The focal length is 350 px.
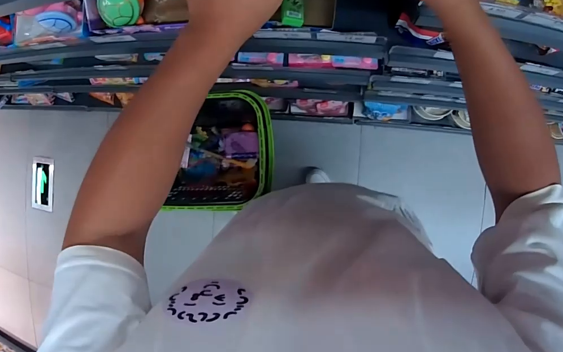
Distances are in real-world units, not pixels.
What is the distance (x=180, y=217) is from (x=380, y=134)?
812 mm

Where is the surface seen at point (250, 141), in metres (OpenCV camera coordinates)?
(-0.118, -0.130, 1.317)

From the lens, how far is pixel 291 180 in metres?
1.437

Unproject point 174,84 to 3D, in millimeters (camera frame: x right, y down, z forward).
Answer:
(-95, -81, 294)

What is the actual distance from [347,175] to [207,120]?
0.610 m

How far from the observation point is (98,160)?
0.301 m

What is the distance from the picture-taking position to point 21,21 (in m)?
0.582

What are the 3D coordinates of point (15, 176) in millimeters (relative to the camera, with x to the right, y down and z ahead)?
(-1453, 36, 1516)

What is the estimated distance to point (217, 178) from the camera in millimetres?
1305

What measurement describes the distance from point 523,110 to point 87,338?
0.415m

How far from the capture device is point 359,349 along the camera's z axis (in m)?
0.208

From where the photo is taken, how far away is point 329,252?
0.321m

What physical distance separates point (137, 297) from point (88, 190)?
4.35 inches

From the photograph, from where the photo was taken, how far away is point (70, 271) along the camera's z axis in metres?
0.252

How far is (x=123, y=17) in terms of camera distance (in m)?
0.535

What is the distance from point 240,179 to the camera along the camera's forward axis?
4.284 feet
